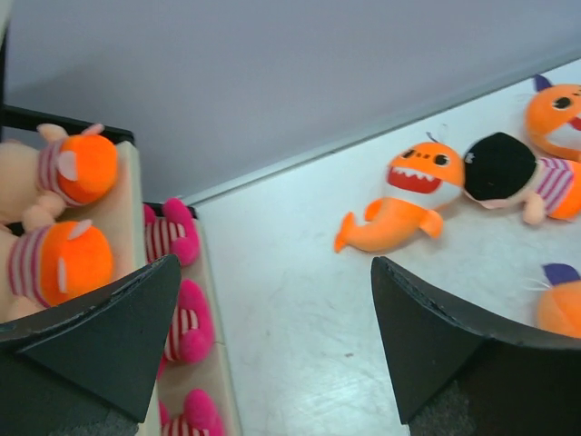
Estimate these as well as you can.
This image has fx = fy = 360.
What's the depth of the doll at 517,177 in this frame?
(A) 19.7 inches (B) 34.3 inches (C) 6.4 inches (D) 11.3 inches
Answer: A
What distance is the spot at pixel 375,88 from the camera at?
(A) 16.9 inches (B) 11.2 inches (C) 25.4 inches (D) 38.3 inches
Answer: C
What's the depth to the spot at pixel 455,307?
(A) 3.5 inches (B) 1.7 inches
Answer: A
From where the camera is, is the spot at pixel 519,208 the more distant one compared to the spot at pixel 93,386?
(A) No (B) Yes
Answer: B
